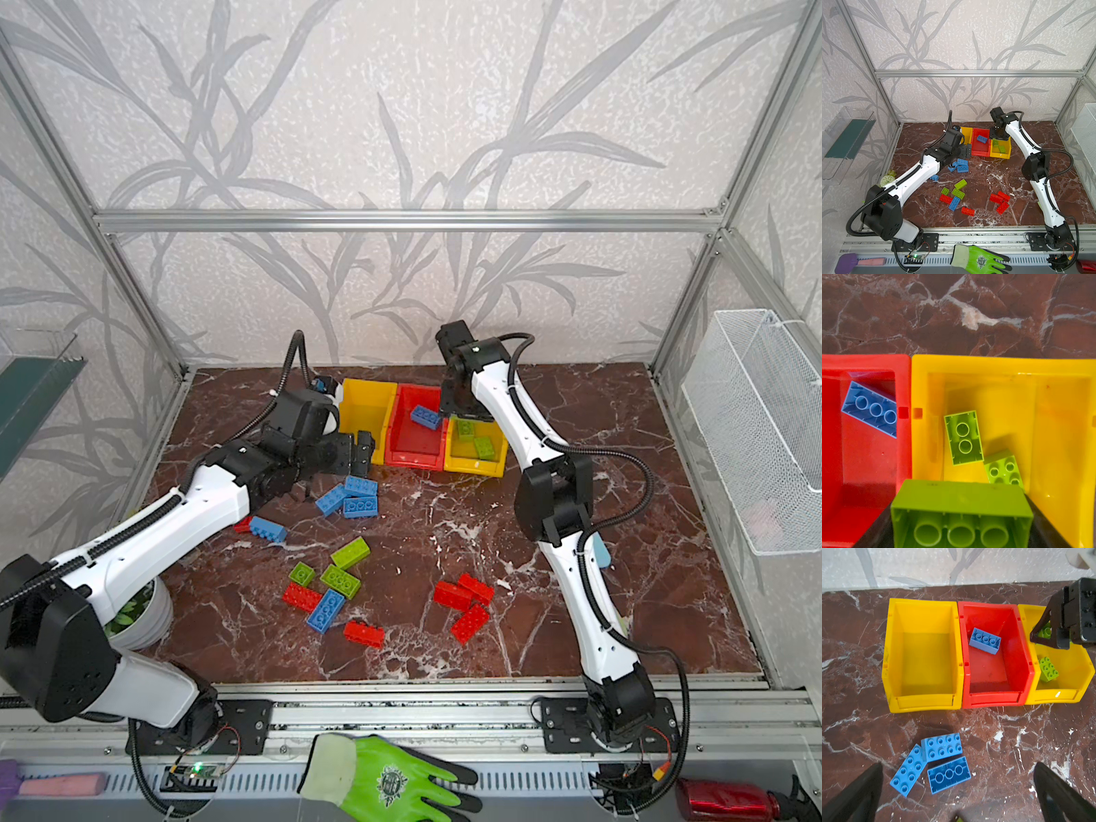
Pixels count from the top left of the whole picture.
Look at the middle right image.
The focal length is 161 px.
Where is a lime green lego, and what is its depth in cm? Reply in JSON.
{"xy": [962, 500], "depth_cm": 6.9}
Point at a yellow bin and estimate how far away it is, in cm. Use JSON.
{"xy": [1061, 439], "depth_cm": 12.4}
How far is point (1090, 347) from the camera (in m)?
0.17
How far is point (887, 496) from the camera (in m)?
0.19
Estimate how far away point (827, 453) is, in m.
0.17
